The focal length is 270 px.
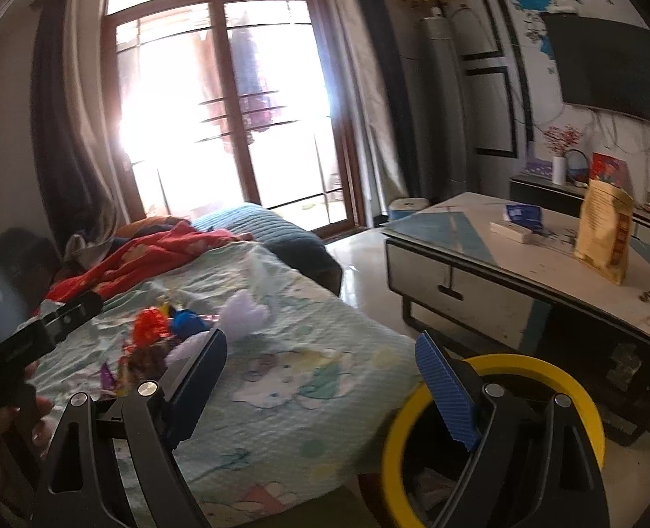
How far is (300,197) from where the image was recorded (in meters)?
2.04

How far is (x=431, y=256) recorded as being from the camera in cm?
83.0

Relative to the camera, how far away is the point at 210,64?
1.36 m

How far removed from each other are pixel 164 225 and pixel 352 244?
1.36m

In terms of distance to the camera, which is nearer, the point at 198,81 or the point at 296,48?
the point at 198,81

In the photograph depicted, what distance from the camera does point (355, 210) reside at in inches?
87.97

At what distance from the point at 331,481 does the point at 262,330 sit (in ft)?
0.69

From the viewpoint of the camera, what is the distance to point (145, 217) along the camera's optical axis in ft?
4.81

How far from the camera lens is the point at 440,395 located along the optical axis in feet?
0.28

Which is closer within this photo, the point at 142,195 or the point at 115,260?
the point at 115,260

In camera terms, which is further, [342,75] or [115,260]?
[342,75]

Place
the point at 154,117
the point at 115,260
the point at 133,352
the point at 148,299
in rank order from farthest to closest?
the point at 154,117 → the point at 115,260 → the point at 148,299 → the point at 133,352

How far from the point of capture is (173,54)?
1.19 m

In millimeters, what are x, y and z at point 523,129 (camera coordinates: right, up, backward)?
(1607, 1084, -1538)

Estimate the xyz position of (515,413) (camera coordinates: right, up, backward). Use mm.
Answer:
(56, -44, -56)

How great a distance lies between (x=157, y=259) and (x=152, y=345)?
0.38 meters

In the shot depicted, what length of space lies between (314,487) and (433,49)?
8.331ft

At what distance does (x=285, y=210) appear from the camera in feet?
6.61

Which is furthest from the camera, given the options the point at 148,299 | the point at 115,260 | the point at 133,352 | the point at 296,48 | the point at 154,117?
the point at 296,48

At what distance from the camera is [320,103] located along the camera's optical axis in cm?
183.7

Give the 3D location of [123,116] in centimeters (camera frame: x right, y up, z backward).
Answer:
(-128.7, 94.9, -117.8)

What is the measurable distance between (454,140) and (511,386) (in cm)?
215.2

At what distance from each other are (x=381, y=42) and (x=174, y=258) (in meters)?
2.08
